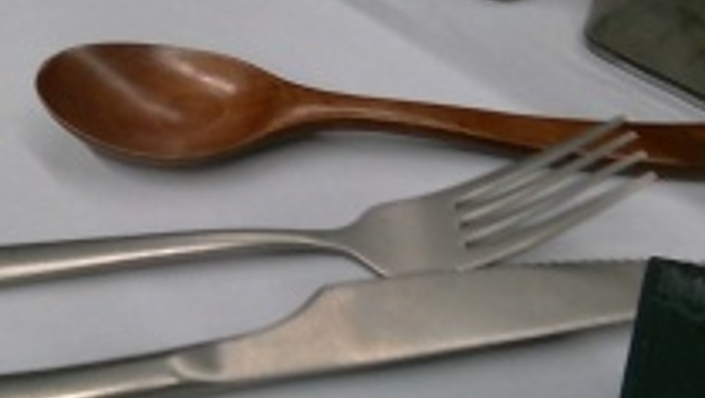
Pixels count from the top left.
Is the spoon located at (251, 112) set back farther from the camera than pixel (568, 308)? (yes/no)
Yes.
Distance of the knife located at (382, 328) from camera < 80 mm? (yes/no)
No.
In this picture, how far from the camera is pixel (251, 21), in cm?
Somewhere near 22.9 cm.
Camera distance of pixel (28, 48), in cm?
About 22.1 cm.
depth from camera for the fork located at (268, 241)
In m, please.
Approximately 0.171 m.
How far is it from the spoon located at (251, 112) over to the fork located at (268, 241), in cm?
About 3.7 cm apart.
